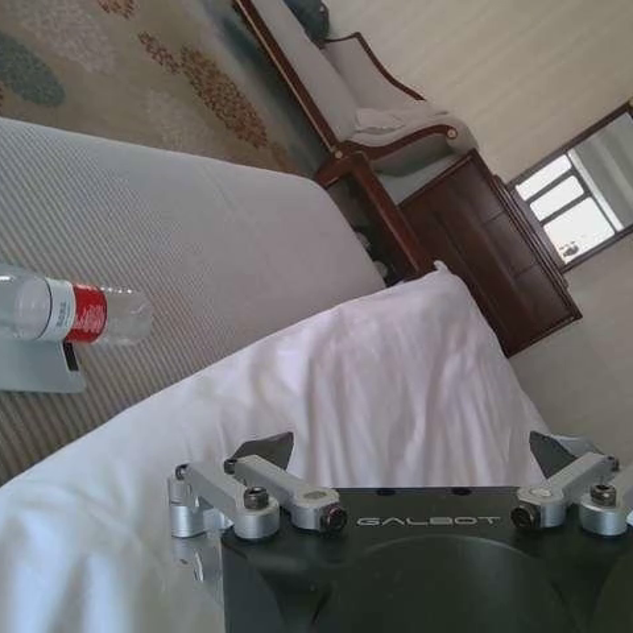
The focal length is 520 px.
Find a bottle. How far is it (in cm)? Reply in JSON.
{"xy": [45, 309], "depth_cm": 47.9}
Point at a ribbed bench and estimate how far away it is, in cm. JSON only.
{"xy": [158, 224], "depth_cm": 79.3}
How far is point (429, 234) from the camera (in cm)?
316.5
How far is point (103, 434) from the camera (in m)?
0.363
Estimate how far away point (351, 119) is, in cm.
297.8
